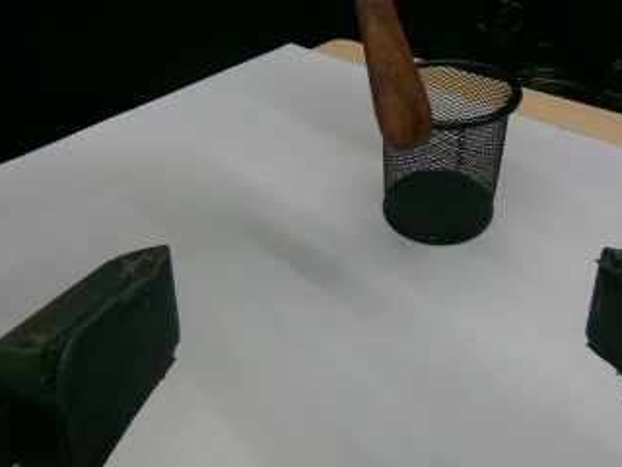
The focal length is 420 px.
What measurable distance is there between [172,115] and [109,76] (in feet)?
1.340

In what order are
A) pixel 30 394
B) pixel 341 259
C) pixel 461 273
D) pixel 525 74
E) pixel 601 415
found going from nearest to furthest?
pixel 30 394
pixel 601 415
pixel 461 273
pixel 341 259
pixel 525 74

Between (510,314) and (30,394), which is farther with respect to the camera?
(510,314)

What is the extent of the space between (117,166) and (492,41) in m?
1.844

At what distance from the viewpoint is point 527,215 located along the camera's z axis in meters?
0.302

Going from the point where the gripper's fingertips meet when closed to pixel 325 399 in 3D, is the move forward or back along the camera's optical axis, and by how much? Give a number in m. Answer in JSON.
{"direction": "forward", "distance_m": 0.113}

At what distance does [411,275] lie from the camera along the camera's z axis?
277mm

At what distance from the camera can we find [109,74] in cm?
80.3

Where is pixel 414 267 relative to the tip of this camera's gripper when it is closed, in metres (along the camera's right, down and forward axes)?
(0.053, 0.015, 0.169)

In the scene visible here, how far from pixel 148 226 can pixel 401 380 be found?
23.6cm

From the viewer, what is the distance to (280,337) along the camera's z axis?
0.256 metres

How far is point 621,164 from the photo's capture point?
0.329 metres

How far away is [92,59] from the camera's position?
777 mm

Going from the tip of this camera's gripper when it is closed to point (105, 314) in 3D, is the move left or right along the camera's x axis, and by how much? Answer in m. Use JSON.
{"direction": "left", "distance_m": 0.047}

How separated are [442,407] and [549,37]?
6.197ft

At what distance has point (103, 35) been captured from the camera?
0.775 meters

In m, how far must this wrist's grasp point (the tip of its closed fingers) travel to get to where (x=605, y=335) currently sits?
0.054

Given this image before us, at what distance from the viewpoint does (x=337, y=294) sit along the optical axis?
0.274 m

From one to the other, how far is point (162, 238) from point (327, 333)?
16.2 cm

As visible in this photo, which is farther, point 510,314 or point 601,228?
point 601,228

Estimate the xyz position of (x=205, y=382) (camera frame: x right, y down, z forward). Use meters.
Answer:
(-0.059, 0.084, 0.242)

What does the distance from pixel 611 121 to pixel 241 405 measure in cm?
43.7

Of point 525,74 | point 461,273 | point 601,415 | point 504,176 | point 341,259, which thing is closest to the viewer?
point 601,415

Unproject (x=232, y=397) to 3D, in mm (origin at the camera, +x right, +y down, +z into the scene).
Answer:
(-42, 90, 233)

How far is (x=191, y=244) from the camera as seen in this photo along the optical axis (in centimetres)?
32.9

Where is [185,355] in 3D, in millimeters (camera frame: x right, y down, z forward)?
(-74, 73, 257)
